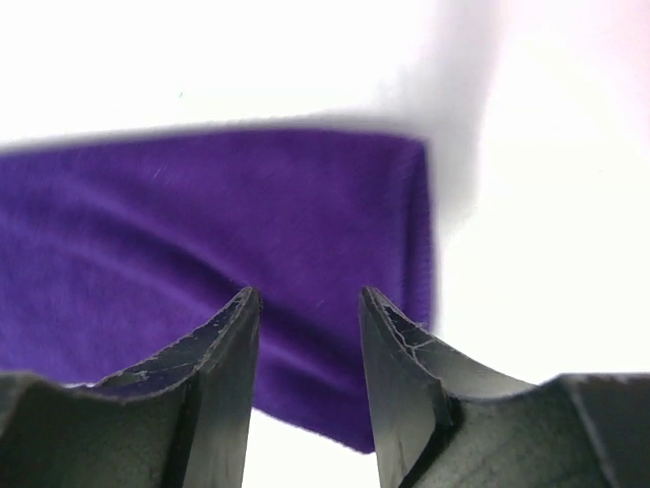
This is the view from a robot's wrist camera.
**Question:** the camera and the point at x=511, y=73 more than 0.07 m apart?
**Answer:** yes

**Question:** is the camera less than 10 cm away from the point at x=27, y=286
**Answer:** no

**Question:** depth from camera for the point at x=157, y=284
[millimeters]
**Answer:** 219 mm

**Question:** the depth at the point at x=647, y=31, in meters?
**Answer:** 0.132 m

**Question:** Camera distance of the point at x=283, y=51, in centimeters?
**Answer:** 15.9 cm

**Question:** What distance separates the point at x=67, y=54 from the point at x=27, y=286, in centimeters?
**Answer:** 13.6 cm

